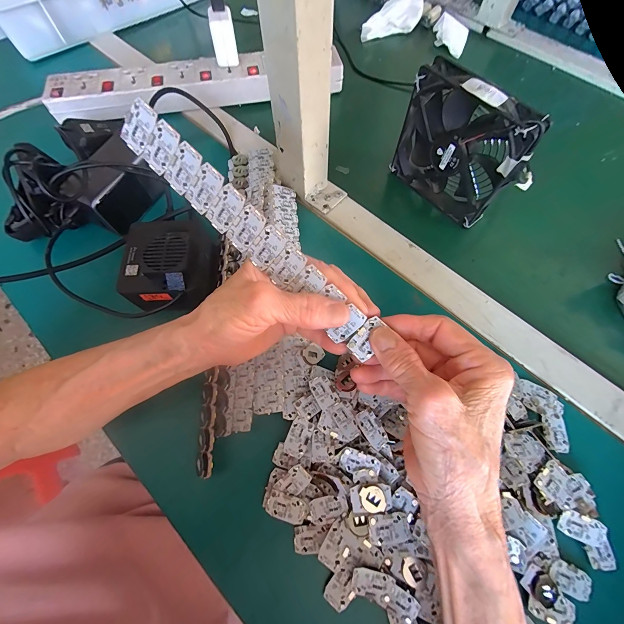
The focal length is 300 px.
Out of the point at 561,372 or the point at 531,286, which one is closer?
the point at 561,372

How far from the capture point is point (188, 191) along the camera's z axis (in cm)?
19.4

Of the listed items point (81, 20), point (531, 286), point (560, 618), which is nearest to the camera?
point (560, 618)

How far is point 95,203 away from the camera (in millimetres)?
294

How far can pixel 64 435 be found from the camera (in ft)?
0.781

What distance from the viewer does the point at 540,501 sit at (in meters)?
0.222

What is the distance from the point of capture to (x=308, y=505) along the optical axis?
0.753 ft

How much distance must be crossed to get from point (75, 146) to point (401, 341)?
1.324 feet

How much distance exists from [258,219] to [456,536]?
0.206 m

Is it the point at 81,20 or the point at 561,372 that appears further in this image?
the point at 81,20

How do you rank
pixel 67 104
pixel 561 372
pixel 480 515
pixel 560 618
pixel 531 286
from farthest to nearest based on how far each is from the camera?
pixel 67 104
pixel 531 286
pixel 561 372
pixel 560 618
pixel 480 515

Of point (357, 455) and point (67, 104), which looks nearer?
point (357, 455)

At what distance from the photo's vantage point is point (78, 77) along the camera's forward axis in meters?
0.391

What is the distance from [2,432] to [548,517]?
409 millimetres

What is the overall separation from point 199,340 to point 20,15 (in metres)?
0.598

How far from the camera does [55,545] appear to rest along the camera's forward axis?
0.764ft

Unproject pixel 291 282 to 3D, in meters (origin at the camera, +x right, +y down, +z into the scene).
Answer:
(-0.014, -0.020, 0.200)

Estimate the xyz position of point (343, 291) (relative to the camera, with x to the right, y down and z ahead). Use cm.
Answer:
(2.1, -1.3, 19.5)

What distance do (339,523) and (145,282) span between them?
0.251 m

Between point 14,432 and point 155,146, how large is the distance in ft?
0.761

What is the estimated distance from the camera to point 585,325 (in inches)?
11.75

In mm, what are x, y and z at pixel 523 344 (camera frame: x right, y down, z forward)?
(200, 30, 281)

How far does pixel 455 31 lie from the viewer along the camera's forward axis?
1.531ft
